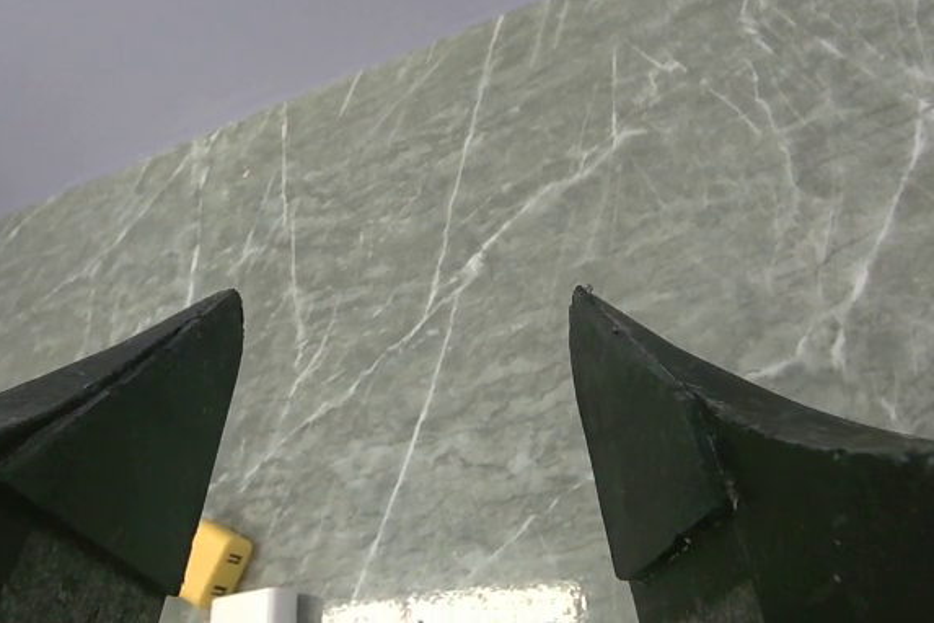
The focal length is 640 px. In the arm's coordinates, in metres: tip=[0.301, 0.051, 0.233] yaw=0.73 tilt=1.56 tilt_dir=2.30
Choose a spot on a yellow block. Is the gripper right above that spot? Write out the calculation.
Yellow block: at (222, 553)
Spot straight below the gripper: (628, 534)
Gap right in the picture ≈ -0.227 m
Gap up in the picture ≈ 0.006 m (measured parallel to the ground, though from here the point appears below the landing spot)
Picture right, in the arm's axes = (cos(yaw), sin(yaw)) = (cos(0.73), sin(0.73)) = (0.745, 0.667)
Picture up, in the arm's axes = (-sin(yaw), cos(yaw)) = (-0.667, 0.745)
Move = gap right * picture right + gap up * picture up = -0.227 * (0.745, 0.667) + 0.006 * (-0.667, 0.745) = (-0.173, -0.147) m
Target = tip + move = (0.301, 0.051) + (-0.173, -0.147) = (0.128, -0.096) m
Length of the move = sqrt((-0.173)^2 + (-0.147)^2) = 0.227 m
Lined up (within 0.02 m)? 0.227 >= 0.02, so no
